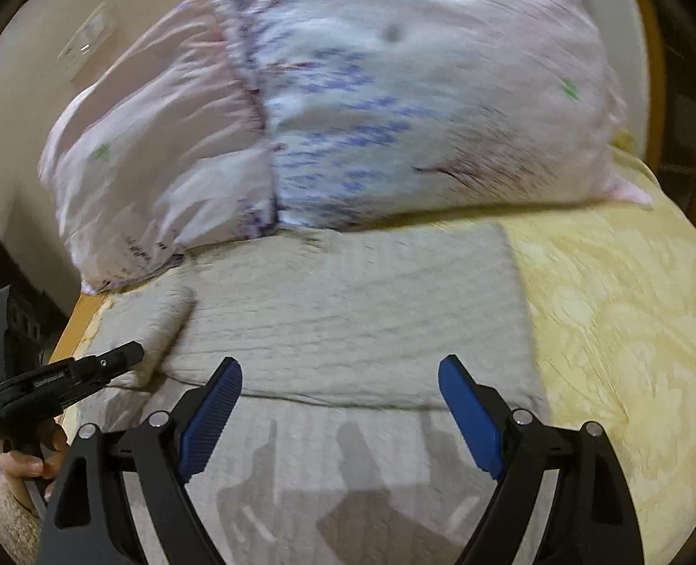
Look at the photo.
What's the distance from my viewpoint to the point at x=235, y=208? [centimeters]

30.1 cm or so.

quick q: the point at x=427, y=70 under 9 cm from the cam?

no

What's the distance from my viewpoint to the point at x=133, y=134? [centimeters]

Maybe 22.8 cm.

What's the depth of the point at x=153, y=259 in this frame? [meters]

Around 0.357 m.

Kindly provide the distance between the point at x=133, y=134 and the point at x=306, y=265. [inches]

Best guess: 10.6 in.

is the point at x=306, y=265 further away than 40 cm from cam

no

